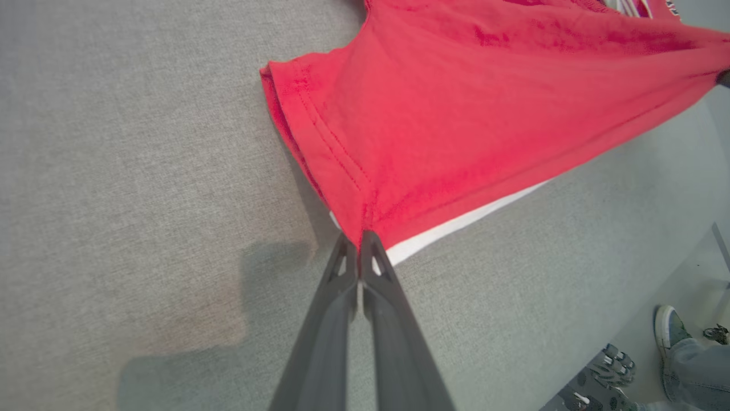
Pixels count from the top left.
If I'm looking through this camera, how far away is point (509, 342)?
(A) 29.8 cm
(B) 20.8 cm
(B) 20.8 cm

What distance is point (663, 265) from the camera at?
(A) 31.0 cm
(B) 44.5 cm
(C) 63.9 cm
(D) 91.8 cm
(A) 31.0 cm

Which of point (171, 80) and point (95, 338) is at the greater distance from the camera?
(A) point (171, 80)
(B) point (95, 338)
(A) point (171, 80)

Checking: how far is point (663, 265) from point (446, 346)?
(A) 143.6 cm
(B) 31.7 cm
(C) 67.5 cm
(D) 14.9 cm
(B) 31.7 cm

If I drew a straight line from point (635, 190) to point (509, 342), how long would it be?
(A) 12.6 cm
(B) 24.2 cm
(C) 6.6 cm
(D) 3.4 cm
(B) 24.2 cm

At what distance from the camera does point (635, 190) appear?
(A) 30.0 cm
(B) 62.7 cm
(A) 30.0 cm

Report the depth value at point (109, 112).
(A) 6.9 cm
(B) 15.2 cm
(B) 15.2 cm

